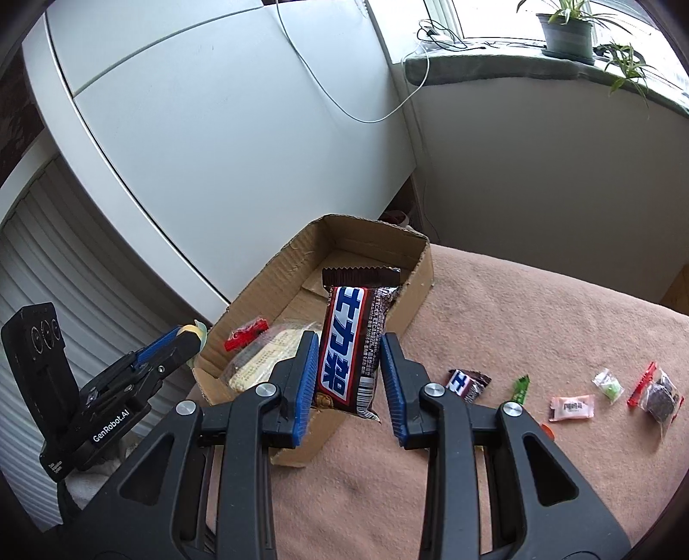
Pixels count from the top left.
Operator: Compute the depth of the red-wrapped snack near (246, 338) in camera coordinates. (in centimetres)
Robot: about 25.2 centimetres
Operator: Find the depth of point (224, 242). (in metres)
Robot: about 0.333 metres
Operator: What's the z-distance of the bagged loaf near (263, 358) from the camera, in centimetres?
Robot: about 21.6 centimetres
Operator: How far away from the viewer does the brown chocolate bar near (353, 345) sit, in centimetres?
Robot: about 10.8 centimetres
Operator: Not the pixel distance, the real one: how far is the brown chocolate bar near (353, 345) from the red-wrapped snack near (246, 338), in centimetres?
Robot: about 18.2 centimetres
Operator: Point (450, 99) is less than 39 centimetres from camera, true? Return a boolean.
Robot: false
